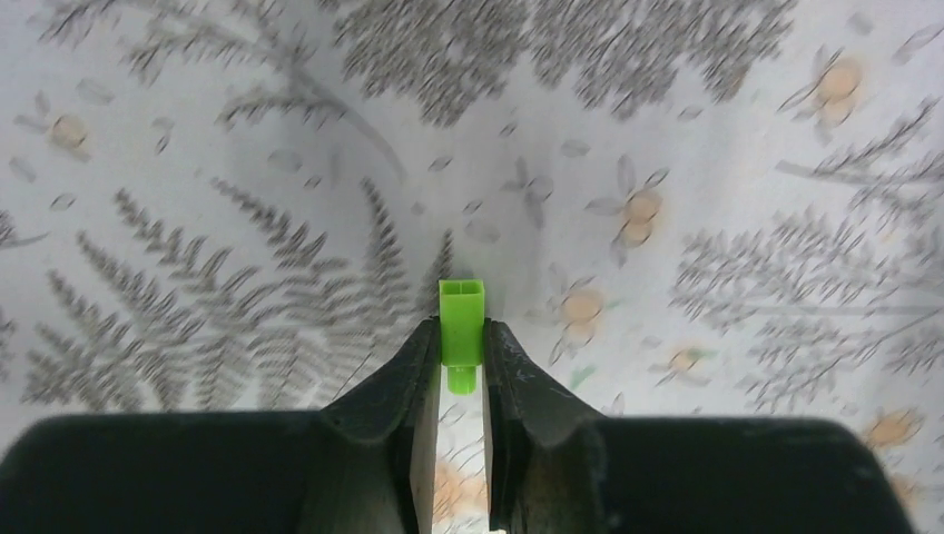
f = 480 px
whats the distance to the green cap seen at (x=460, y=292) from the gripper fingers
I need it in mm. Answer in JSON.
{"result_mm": 14}
